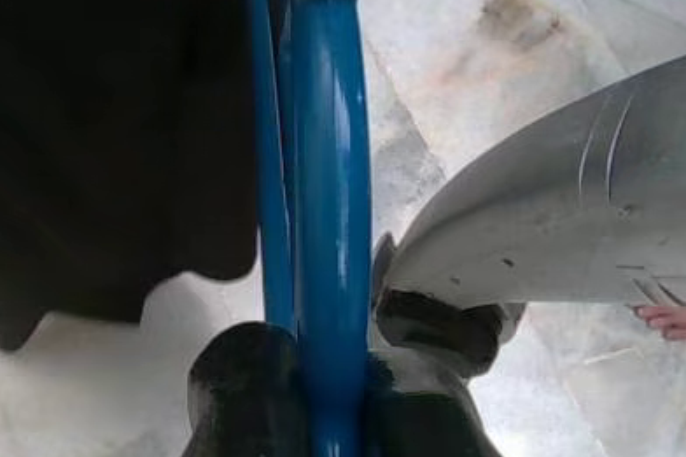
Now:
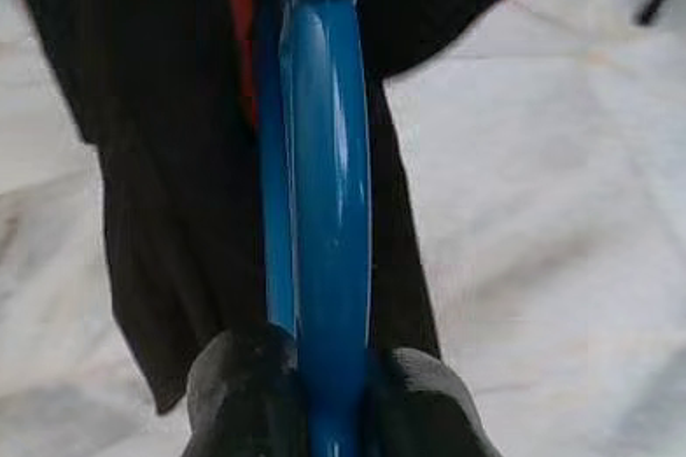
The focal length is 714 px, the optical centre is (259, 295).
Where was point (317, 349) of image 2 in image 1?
on the gripper
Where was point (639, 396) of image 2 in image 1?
hidden
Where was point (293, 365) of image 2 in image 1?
on the gripper
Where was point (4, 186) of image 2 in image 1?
out of view
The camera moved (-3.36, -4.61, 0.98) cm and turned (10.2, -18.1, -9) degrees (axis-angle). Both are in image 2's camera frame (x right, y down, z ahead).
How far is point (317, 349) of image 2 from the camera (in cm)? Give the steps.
In image 1: it moves with the camera, so can't triangulate
Depth by eye: about 7.9 cm
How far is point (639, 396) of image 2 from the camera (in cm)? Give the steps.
In image 1: hidden, so can't triangulate
Depth by eye: about 80.0 cm
